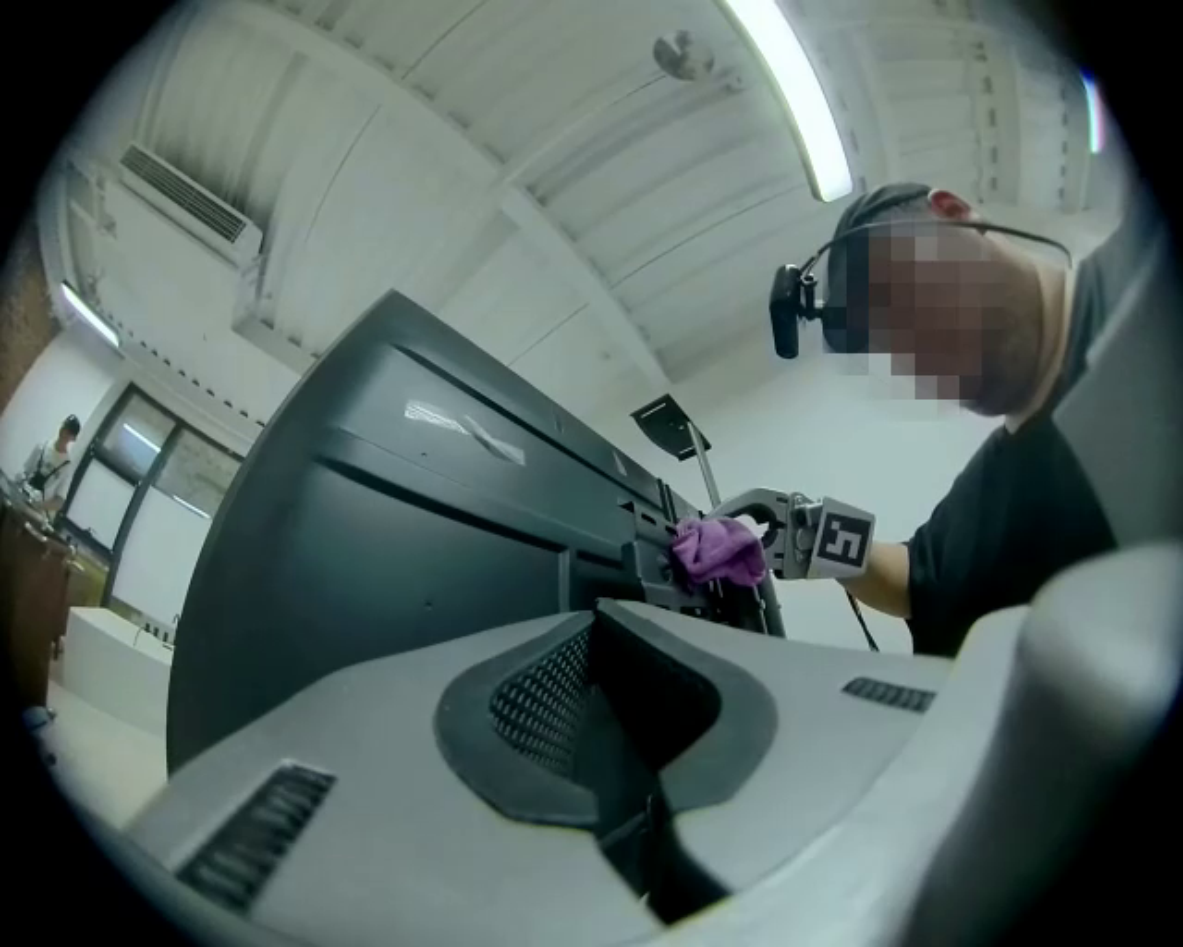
Question: Quick one: the cloth or the screen, which is farther out from the camera? Tell me briefly.
Answer: Probably the cloth.

Question: Jaw opening for the cloth, in millimetres? A rough figure will do. Tell me briefly.
Answer: The cloth: about 66 millimeters.

